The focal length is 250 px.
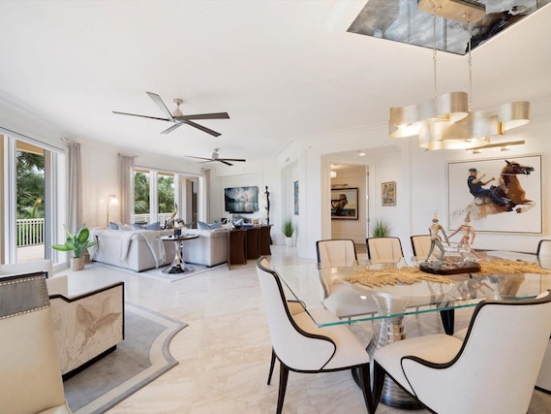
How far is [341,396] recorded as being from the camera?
5.60ft

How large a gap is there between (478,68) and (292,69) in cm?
206

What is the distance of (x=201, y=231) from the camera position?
5172 mm

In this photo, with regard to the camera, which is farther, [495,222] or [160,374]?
[495,222]

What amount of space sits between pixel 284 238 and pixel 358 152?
388cm

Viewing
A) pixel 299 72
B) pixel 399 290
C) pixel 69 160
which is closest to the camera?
pixel 399 290

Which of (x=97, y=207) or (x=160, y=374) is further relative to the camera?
(x=97, y=207)

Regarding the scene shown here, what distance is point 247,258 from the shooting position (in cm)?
599

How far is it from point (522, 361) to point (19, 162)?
658cm

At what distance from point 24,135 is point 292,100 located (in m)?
4.46

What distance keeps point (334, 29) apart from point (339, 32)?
0.10 meters

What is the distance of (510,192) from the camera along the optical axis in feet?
12.3

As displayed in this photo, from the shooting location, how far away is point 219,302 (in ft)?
10.9

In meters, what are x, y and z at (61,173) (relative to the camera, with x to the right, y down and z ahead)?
(-4.44, -0.70, 5.23)

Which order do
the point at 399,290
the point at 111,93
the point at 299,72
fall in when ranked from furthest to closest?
the point at 111,93 → the point at 299,72 → the point at 399,290

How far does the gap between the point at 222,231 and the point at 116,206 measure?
319 cm

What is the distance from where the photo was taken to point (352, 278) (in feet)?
6.31

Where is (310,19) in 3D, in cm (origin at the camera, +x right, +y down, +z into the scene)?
(28, -150, 200)

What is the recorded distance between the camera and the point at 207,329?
262 centimetres

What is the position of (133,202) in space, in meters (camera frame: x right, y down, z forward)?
(-3.96, -0.14, 6.99)

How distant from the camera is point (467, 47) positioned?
2364mm

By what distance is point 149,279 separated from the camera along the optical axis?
14.3 ft

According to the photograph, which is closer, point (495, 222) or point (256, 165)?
point (495, 222)
